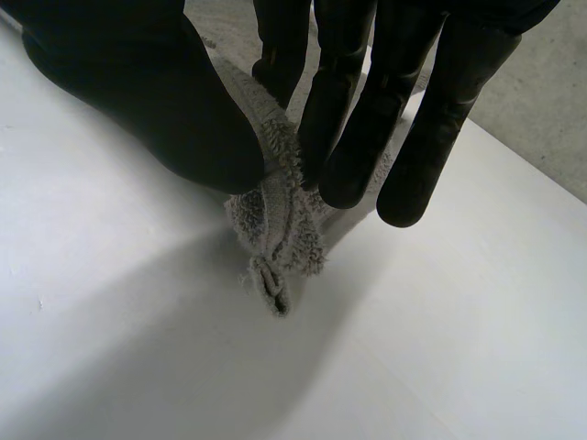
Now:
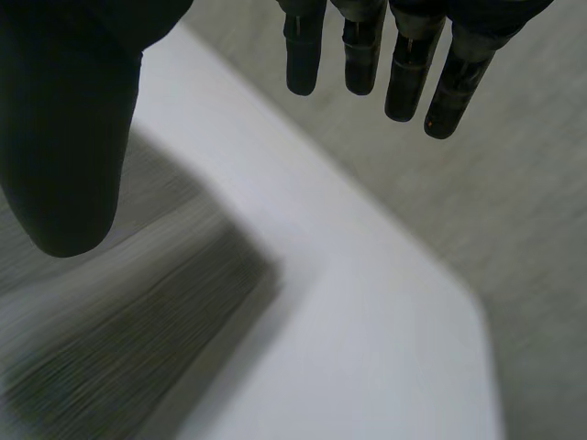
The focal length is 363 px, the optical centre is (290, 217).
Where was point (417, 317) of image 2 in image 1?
out of view
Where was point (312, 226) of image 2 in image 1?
[477, 186]
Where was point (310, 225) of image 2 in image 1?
[475, 185]
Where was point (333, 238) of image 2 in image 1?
[501, 198]
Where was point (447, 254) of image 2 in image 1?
out of view
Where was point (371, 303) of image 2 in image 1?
[557, 265]
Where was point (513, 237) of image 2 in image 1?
out of view
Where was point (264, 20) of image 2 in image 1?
out of view
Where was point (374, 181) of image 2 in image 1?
[535, 141]
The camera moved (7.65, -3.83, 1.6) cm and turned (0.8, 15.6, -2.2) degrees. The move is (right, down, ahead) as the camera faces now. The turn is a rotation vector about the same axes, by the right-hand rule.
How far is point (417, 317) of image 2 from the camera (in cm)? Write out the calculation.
Same point in image 1: out of view, so can't triangulate
Depth ≈ 49.0 cm
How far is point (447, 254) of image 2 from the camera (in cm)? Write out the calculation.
Same point in image 1: out of view, so can't triangulate
Depth ≈ 62.8 cm
